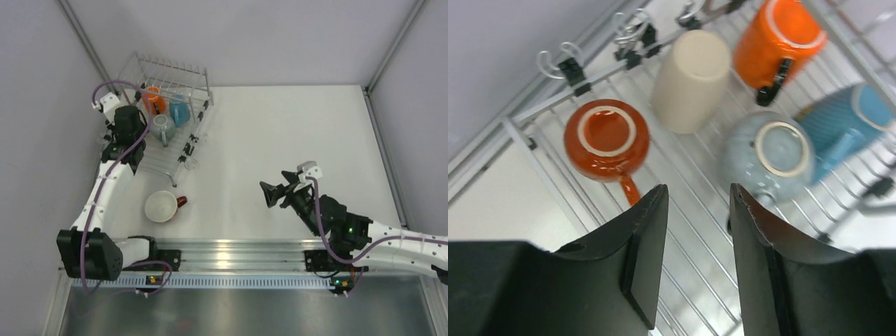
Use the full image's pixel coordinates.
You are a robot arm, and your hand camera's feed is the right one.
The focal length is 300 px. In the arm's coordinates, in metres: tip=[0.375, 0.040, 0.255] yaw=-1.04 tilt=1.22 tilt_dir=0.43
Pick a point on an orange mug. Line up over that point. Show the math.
Orange mug: pixel (778, 38)
Where the gripper would land: (651, 229)
Gap right in the image ≈ 0.108 m
Gap up in the image ≈ 0.186 m
Image right, in the arm's axes = (cos(yaw), sin(yaw)) = (cos(-1.04), sin(-1.04)) = (0.506, -0.862)
Image up, in the arm's axes = (-sin(yaw), cos(yaw)) = (0.862, 0.506)
Move = gap right × image right + gap up × image up = 0.108 × (0.506, -0.862) + 0.186 × (0.862, 0.506) = (0.215, 0.001) m
Target = tip + move = (0.375, 0.040) + (0.215, 0.001) = (0.590, 0.041) m
Length of the move = √(0.215² + 0.001²) = 0.215 m
Already lined up (within 0.02 m)? 0.215 ≥ 0.02, so no
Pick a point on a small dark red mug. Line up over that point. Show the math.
Small dark red mug: pixel (607, 138)
Where the gripper would land: (651, 229)
Gap right in the image ≈ -0.055 m
Gap up in the image ≈ 0.070 m
Image right, in the arm's axes = (cos(yaw), sin(yaw)) = (cos(-1.04), sin(-1.04)) = (0.506, -0.862)
Image up, in the arm's axes = (-sin(yaw), cos(yaw)) = (0.862, 0.506)
Move = gap right × image right + gap up × image up = -0.055 × (0.506, -0.862) + 0.070 × (0.862, 0.506) = (0.033, 0.083) m
Target = tip + move = (0.375, 0.040) + (0.033, 0.083) = (0.408, 0.123) m
Length of the move = √(0.033² + 0.083²) = 0.089 m
Already lined up (within 0.02 m)? 0.089 ≥ 0.02, so no
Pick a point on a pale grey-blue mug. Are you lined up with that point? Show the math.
Pale grey-blue mug: pixel (769, 157)
Where the gripper would land: (651, 229)
Gap right in the image ≈ 0.089 m
Gap up in the image ≈ 0.055 m
Image right, in the arm's axes = (cos(yaw), sin(yaw)) = (cos(-1.04), sin(-1.04)) = (0.506, -0.862)
Image up, in the arm's axes = (-sin(yaw), cos(yaw)) = (0.862, 0.506)
Move = gap right × image right + gap up × image up = 0.089 × (0.506, -0.862) + 0.055 × (0.862, 0.506) = (0.092, -0.049) m
Target = tip + move = (0.375, 0.040) + (0.092, -0.049) = (0.467, -0.009) m
Length of the move = √(0.092² + (-0.049)²) = 0.104 m
Lined up (within 0.02 m)? 0.104 ≥ 0.02, so no
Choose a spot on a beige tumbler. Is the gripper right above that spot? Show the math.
Beige tumbler: pixel (691, 80)
Where the gripper would land: (651, 229)
Gap right in the image ≈ 0.012 m
Gap up in the image ≈ 0.113 m
Image right, in the arm's axes = (cos(yaw), sin(yaw)) = (cos(-1.04), sin(-1.04)) = (0.506, -0.862)
Image up, in the arm's axes = (-sin(yaw), cos(yaw)) = (0.862, 0.506)
Move = gap right × image right + gap up × image up = 0.012 × (0.506, -0.862) + 0.113 × (0.862, 0.506) = (0.103, 0.047) m
Target = tip + move = (0.375, 0.040) + (0.103, 0.047) = (0.478, 0.087) m
Length of the move = √(0.103² + 0.047²) = 0.113 m
Lined up (within 0.02 m)? 0.113 ≥ 0.02, so no
